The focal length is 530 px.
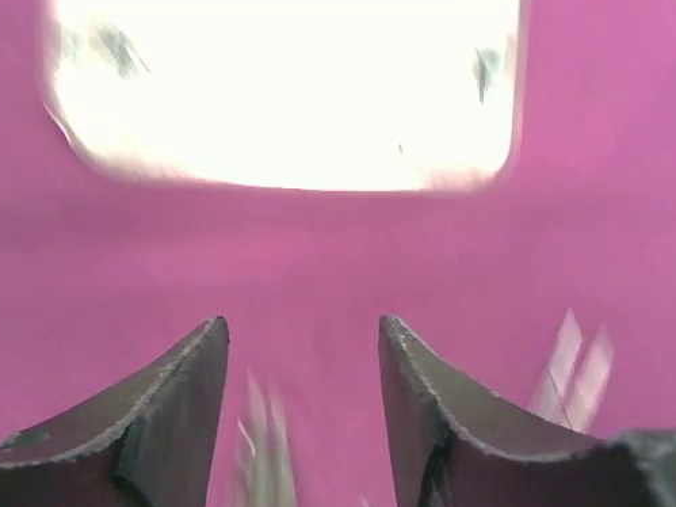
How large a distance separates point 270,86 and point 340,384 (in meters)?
0.172

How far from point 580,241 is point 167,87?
10.58 inches

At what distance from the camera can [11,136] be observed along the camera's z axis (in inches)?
9.60

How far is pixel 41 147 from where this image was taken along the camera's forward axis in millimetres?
248

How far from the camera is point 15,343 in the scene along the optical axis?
0.258 metres

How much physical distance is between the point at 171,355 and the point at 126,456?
1.65 inches

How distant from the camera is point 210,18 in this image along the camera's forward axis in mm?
261

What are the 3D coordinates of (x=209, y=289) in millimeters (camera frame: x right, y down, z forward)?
(-68, 19, 281)

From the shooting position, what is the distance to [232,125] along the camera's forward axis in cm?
27.1

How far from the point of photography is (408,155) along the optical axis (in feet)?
0.987

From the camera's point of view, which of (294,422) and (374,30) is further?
(294,422)

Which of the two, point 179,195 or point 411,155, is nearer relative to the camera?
point 179,195

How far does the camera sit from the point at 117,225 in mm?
263

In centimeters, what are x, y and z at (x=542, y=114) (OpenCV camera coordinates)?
(12.6, -8.6, 32.3)

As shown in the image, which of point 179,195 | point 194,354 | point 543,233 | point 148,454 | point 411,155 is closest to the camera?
point 148,454

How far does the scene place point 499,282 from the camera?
33.1cm

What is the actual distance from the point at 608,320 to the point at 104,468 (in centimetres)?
36.5

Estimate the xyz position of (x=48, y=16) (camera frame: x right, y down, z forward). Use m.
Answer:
(-0.136, -0.111, 0.241)

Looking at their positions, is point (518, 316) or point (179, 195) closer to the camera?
point (179, 195)

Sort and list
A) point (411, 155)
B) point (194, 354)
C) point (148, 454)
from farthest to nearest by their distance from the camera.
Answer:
point (411, 155)
point (194, 354)
point (148, 454)

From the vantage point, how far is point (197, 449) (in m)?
0.110

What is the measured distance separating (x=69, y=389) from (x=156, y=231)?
0.092m

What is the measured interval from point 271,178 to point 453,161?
0.353 feet
